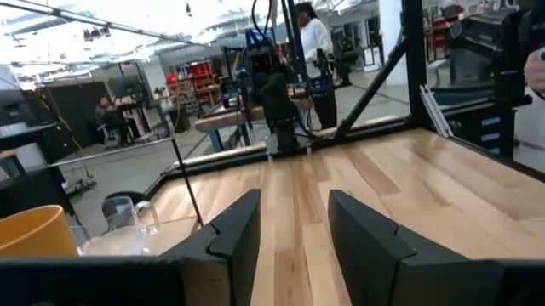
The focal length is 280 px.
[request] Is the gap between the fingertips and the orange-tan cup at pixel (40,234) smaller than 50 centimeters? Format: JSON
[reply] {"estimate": true}
